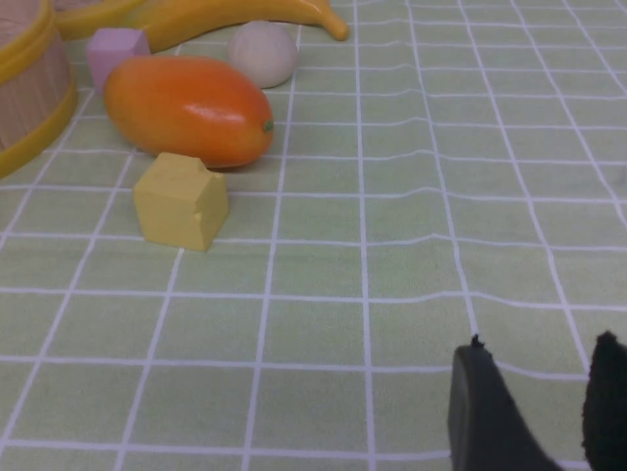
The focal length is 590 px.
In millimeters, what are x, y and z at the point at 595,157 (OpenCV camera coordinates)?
(169, -46, 361)

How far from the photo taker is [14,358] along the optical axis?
0.856 ft

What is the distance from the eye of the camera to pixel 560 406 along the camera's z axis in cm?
24.0

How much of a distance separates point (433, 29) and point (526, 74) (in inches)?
3.79

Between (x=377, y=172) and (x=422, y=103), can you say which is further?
(x=422, y=103)

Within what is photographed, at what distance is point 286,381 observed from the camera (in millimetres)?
250

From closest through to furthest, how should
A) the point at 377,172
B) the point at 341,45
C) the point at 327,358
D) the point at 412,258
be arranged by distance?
the point at 327,358 < the point at 412,258 < the point at 377,172 < the point at 341,45

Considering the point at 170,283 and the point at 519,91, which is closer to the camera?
the point at 170,283

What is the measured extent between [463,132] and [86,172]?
9.32 inches

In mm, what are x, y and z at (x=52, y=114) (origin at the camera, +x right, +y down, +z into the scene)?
(-167, -77, 380)

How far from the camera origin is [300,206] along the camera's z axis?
0.334 metres

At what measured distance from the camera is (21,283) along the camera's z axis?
293mm

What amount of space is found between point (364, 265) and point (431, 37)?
26.5 centimetres

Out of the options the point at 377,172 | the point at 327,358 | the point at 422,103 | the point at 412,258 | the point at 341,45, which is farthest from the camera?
the point at 341,45

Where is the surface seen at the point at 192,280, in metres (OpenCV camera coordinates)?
(-0.060, 0.023, 0.293)

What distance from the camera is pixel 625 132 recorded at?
0.380 metres

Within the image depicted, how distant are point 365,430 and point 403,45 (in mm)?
337

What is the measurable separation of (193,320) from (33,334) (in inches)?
2.86

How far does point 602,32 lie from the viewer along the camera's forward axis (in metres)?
0.483

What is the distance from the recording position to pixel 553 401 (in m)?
0.241

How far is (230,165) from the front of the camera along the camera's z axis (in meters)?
0.346

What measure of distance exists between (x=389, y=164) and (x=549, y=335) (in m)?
0.142

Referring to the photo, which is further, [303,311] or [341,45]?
[341,45]
